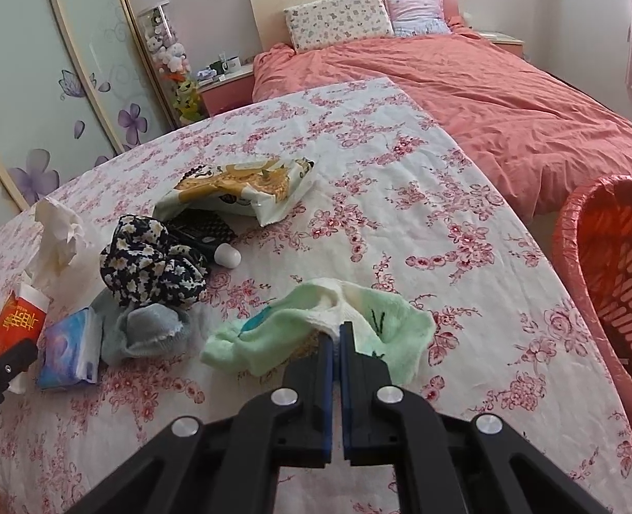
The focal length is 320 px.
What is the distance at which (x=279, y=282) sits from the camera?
0.652ft

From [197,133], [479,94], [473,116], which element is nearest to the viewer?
[197,133]

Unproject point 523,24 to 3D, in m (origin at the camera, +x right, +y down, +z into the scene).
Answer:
(1.802, -2.091, 1.799)

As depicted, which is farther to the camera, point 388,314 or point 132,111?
point 132,111

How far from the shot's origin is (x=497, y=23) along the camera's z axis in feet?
6.00

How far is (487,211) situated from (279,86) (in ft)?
4.57

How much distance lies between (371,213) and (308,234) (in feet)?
0.15

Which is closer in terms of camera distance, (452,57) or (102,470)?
(102,470)

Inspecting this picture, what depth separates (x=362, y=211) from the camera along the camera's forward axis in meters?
0.23

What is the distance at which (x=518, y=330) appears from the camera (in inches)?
5.58

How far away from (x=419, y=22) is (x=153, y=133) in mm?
2033

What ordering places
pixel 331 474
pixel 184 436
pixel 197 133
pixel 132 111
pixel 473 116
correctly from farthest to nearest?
1. pixel 132 111
2. pixel 473 116
3. pixel 197 133
4. pixel 331 474
5. pixel 184 436

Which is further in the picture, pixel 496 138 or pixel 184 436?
pixel 496 138

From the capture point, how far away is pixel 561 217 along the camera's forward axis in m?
0.20

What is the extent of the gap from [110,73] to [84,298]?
1994 millimetres

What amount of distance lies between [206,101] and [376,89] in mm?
1906

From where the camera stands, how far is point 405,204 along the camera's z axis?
22.2cm

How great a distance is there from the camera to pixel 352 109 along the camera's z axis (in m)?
0.36

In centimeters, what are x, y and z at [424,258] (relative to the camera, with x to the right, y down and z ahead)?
(6.6, 0.1, 18.7)

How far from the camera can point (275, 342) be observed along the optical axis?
0.13 meters

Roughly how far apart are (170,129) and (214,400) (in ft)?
8.68

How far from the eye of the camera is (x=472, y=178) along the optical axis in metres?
0.23

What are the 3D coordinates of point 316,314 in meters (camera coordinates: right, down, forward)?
(0.000, 0.023, 0.124)
